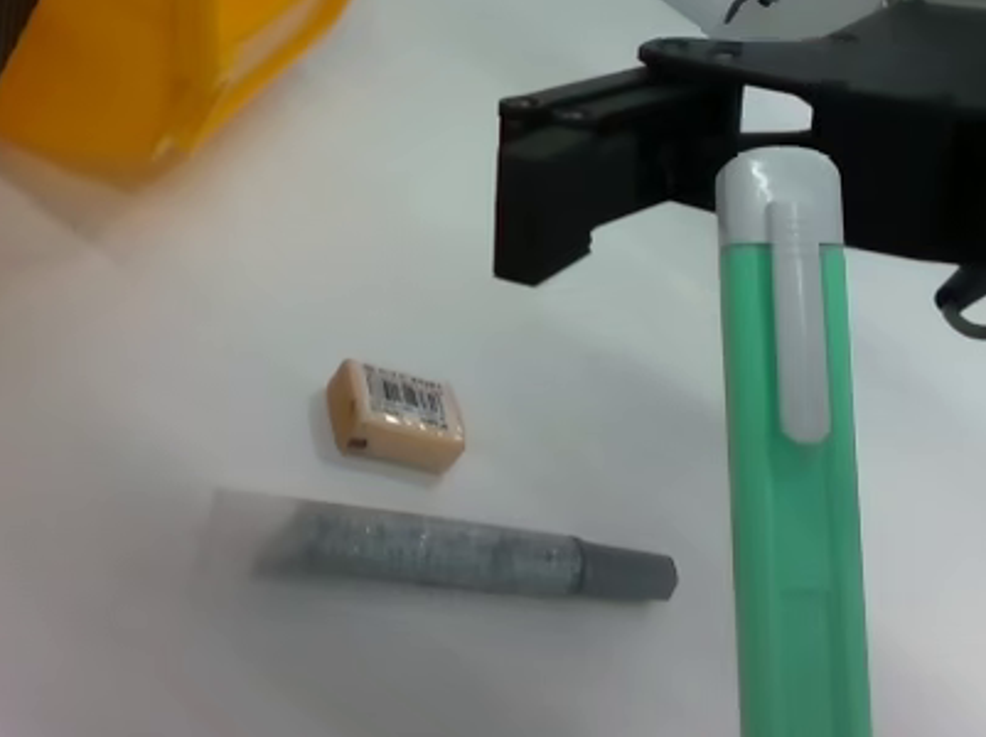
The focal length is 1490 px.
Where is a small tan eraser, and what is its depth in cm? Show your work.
Position in the image: (397, 416)
Edges: (327, 401), (462, 430)
Span in pixels = √((462 − 327)² + (430 − 401)²) = 138 px
True span ≈ 3.5 cm
Depth = focal length × true span / span in pixels = 1490 × 3.5 / 138 = 37.8 cm
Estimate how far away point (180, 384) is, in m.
0.357
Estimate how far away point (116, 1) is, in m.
0.355
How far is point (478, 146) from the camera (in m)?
0.532
